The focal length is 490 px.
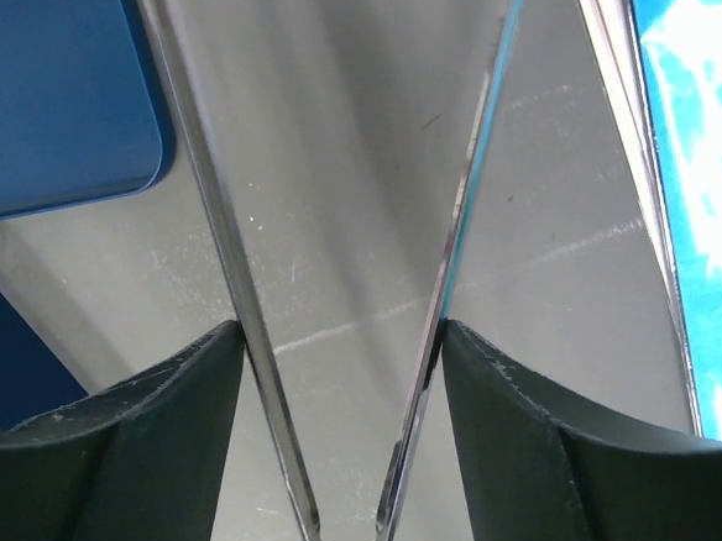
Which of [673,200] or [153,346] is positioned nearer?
[673,200]

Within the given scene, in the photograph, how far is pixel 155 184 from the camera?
8.17 inches

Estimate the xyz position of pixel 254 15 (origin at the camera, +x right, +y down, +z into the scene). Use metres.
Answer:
(-0.040, -0.095, 0.177)

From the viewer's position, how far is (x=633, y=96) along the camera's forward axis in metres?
0.164

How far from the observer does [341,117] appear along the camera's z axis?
0.185 meters

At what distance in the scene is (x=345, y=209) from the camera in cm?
19.8

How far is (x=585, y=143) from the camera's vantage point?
17.3 cm

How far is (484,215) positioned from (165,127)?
0.134 m

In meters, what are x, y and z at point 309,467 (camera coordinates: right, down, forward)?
(-0.027, 0.103, 0.252)

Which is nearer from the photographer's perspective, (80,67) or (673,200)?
(673,200)

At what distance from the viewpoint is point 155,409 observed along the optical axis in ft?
0.265

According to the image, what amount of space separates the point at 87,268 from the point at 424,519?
0.694ft

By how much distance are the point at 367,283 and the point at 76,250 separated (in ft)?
0.466

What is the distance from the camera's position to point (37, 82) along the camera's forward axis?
0.201m

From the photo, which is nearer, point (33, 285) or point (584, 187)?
point (584, 187)

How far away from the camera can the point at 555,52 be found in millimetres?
164

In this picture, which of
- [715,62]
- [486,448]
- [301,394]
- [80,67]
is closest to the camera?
[486,448]

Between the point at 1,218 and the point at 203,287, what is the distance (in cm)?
10.2

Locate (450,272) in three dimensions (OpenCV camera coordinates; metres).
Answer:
(0.037, 0.001, 0.200)

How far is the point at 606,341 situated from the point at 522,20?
128mm

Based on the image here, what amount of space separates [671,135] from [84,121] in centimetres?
22.9

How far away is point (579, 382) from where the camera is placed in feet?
0.681

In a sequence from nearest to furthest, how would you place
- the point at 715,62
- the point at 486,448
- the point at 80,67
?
1. the point at 486,448
2. the point at 715,62
3. the point at 80,67
